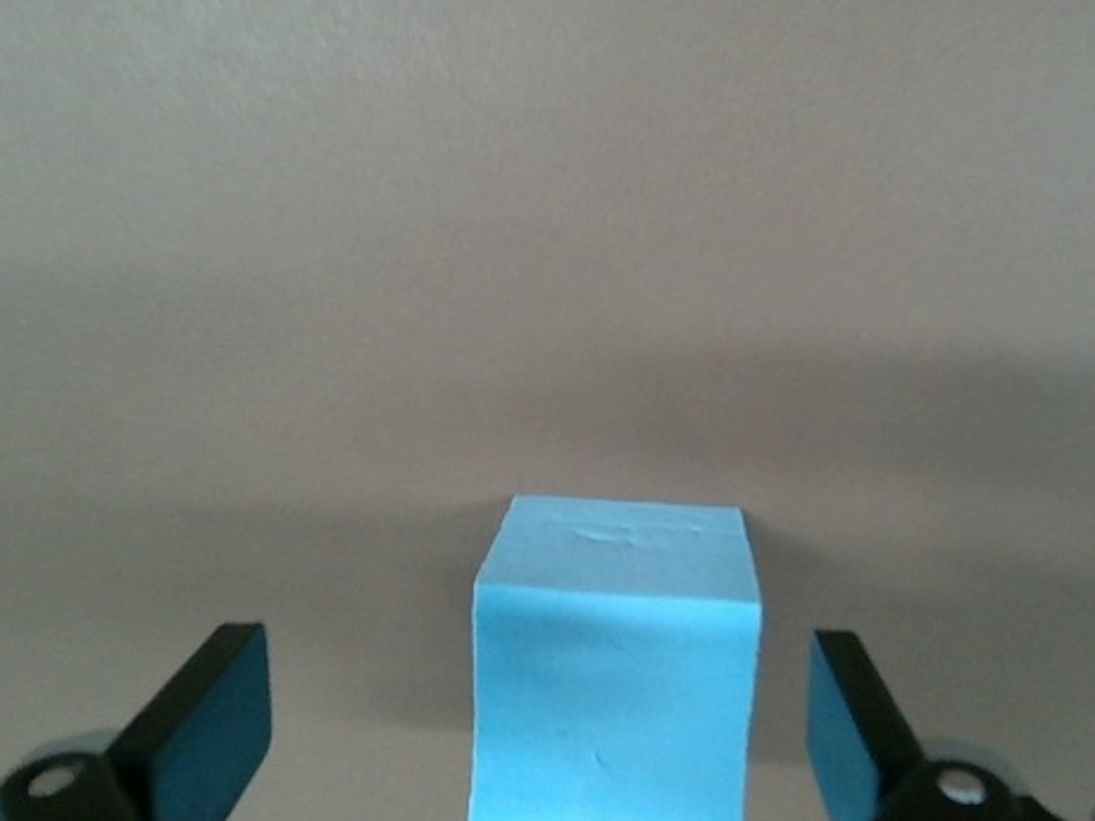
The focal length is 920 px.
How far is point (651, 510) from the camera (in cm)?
24.7
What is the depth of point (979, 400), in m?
0.245
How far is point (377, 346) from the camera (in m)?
0.250
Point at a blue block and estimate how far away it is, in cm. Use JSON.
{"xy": [615, 672], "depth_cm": 19.3}
